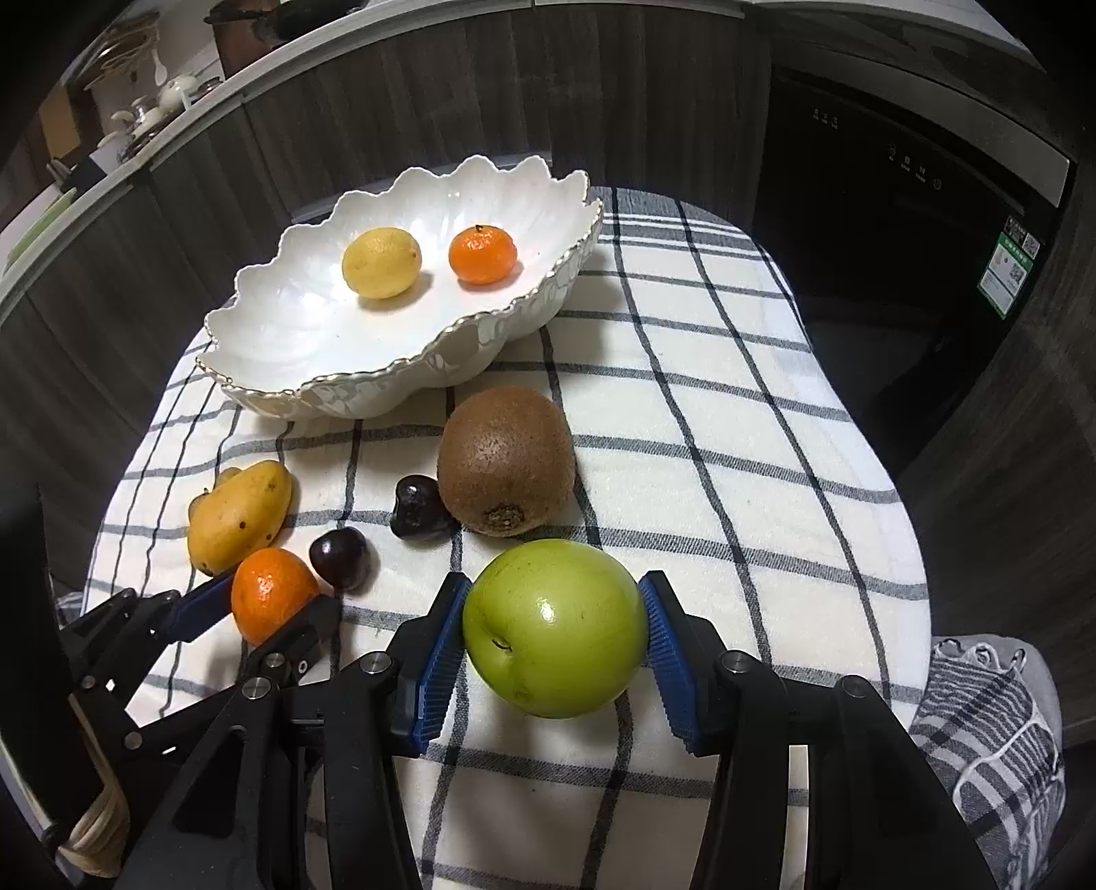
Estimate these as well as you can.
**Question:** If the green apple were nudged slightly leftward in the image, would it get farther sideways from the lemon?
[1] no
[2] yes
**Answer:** [1] no

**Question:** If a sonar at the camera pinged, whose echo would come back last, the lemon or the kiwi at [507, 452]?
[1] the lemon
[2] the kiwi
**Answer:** [1] the lemon

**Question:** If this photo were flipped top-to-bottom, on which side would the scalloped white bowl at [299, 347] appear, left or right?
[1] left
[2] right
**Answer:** [1] left

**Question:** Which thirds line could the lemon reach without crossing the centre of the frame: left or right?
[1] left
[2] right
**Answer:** [1] left

